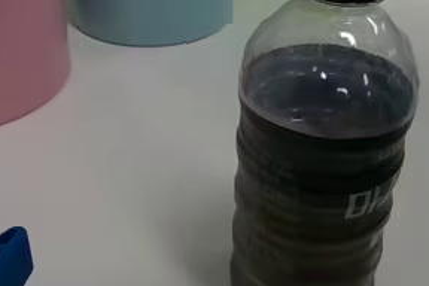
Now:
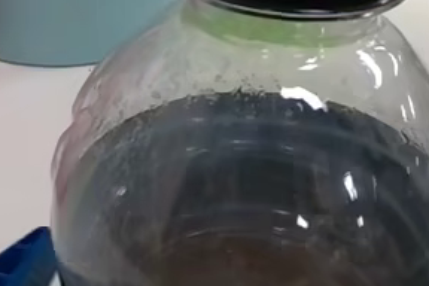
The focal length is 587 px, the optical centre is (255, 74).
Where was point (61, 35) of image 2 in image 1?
[153, 23]
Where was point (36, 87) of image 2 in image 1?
[136, 61]
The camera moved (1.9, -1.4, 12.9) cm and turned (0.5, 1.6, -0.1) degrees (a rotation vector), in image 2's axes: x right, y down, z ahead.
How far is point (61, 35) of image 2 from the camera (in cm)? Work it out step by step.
Match in image 1: (153, 23)
Lens distortion: small
Without the rotation = (153, 23) rotated by (-0.5, -1.6, 0.1) degrees = (136, 28)
Shift in x = 136 - 61 = 75 px
Pixels from centre = 136 - 255 = -119 px
Depth = (focal length * move right - pixels from centre * move ahead) / shift = (587 * 1.9 - (-119) * 12.9) / 75 = (1115.3 - (-1535.1)) / 75 = 2650.4 / 75 = 35.3 cm
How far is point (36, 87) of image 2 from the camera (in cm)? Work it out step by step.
Match in image 1: (136, 61)
Lens distortion: small
Without the rotation = (136, 61) rotated by (-0.5, -1.6, 0.1) degrees = (119, 66)
Shift in x = 119 - 36 = 83 px
Pixels from centre = 119 - 255 = -136 px
Depth = (focal length * move right - pixels from centre * move ahead) / shift = (587 * 1.9 - (-136) * 12.9) / 83 = (1115.3 - (-1754.4)) / 83 = 2869.7 / 83 = 34.6 cm
